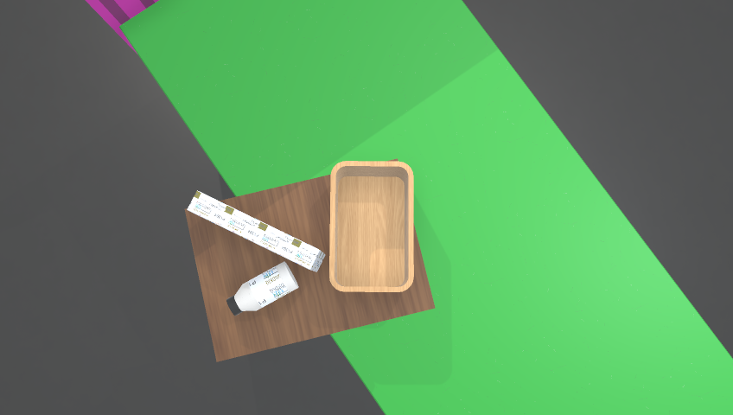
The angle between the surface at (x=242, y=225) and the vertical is 90°.
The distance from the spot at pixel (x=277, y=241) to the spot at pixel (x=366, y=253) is 18.6 cm.
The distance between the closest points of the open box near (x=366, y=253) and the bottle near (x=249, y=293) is 5.5 cm.
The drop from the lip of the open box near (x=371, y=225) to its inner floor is 9.2 cm.
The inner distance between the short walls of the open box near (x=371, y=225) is 18.1 cm.
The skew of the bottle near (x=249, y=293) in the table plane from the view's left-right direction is 29°.
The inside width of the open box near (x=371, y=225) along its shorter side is 11.0 cm.
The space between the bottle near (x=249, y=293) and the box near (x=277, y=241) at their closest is 0.7 cm.
